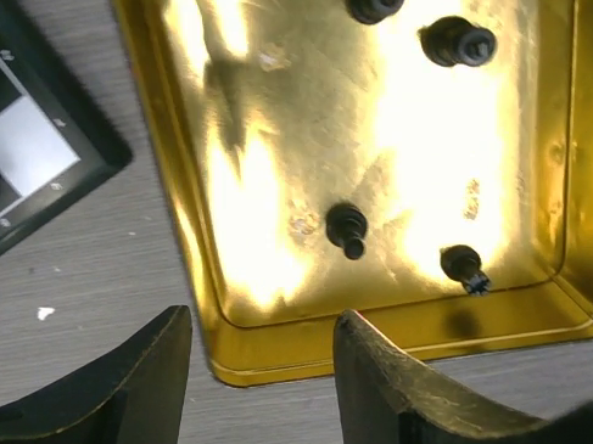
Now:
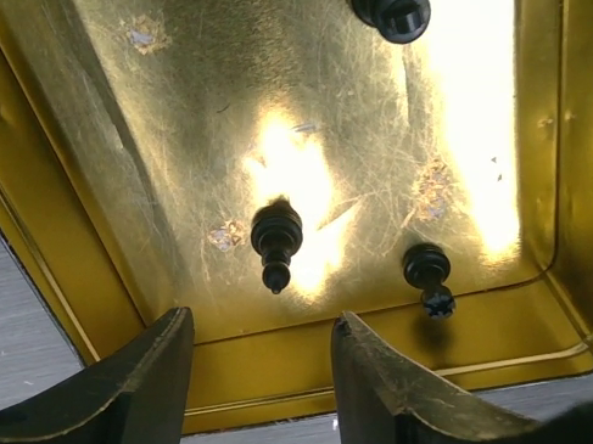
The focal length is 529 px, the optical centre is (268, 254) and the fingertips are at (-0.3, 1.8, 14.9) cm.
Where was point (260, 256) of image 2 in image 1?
[331, 243]
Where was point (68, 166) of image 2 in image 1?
[187, 153]
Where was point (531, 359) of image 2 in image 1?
[550, 332]
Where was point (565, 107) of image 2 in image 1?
[572, 139]
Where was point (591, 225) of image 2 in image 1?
out of view
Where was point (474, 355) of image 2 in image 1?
[503, 330]
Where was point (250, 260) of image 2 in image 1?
[321, 248]
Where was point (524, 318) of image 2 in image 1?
[541, 305]
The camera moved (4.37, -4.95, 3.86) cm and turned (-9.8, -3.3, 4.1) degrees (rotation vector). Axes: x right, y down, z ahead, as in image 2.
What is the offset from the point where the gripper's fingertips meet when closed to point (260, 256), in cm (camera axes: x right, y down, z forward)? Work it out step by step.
In image 1: (331, 243)
Lens distortion: small
Corrected for the turn = (331, 243) rotated by (9.8, 3.3, -4.1) degrees = (359, 145)
Parallax in y = 145 - 256 = -111 px
Pixels from centre = 145 - 254 = -109 px
Depth = (focal length · move down - pixels from centre · move ahead) / parallax = (529 · (-4.95) - (-109) · 3.86) / (-111) = (-2618.55 - (-420.74)) / (-111) = -2197.81 / (-111) = 19.8 cm
Right of the camera = (x - centre x) · depth / focal length = (260 - 268) · 19.8 / 529 = -0.3 cm
Down from the camera = (y - centre y) · depth / focal length = (256 - 254) · 19.8 / 529 = 0.1 cm
Offset = (right, down, depth) - fingertips = (-0.3, 0.1, 19.8) - (-0.3, 1.8, 14.9) = (0.0, -1.7, 4.9) cm
If I closed now, would that point be between the fingertips? no
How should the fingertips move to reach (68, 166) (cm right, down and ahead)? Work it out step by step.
In image 1: (187, 153)
Lens distortion: small
Corrected for the turn = (187, 153) rotated by (9.8, 3.3, -4.1) degrees = (204, 62)
Parallax in x = 204 - 68 = 136 px
Pixels from centre = 204 - 268 = -64 px
Depth = (focal length · move right - pixels from centre · move ahead) / parallax = (529 · 4.37 - (-64) · 3.86) / 136 = (2311.73 - (-247.04)) / 136 = 2558.77 / 136 = 18.8 cm
Right of the camera = (x - centre x) · depth / focal length = (68 - 268) · 18.8 / 529 = -7.1 cm
Down from the camera = (y - centre y) · depth / focal length = (166 - 254) · 18.8 / 529 = -3.1 cm
Offset = (right, down, depth) - fingertips = (-7.1, -3.1, 18.8) - (-0.3, 1.8, 14.9) = (-6.8, -4.9, 3.9) cm
If I closed now, would that point be between the fingertips? no
